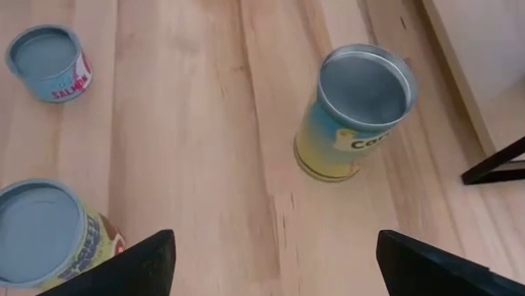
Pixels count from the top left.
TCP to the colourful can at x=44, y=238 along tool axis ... 2.9 inches
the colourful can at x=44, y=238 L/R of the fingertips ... left
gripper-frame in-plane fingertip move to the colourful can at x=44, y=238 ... left: 5.3 inches, down: 1.6 inches
